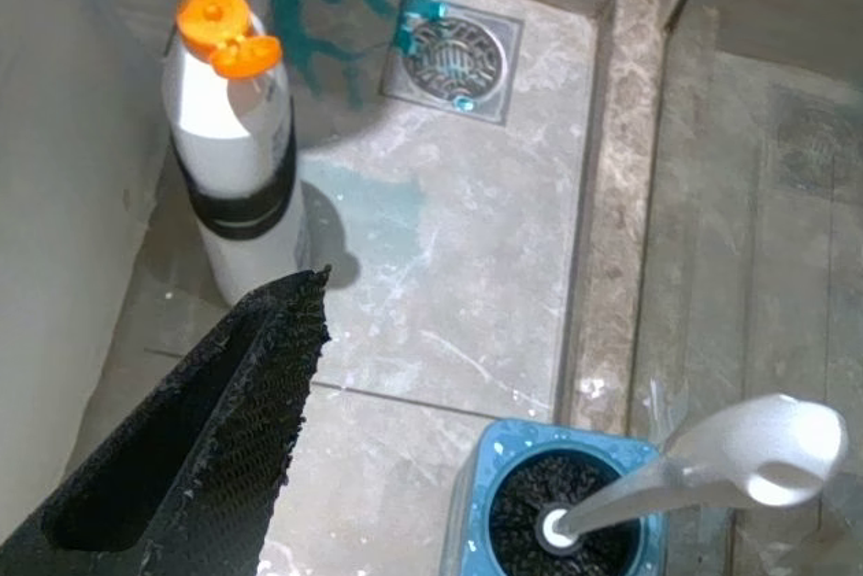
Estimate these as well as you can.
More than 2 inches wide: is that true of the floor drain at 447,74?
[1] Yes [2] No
1
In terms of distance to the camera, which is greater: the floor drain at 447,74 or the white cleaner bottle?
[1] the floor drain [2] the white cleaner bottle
1
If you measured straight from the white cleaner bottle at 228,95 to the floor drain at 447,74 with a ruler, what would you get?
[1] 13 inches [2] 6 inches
1
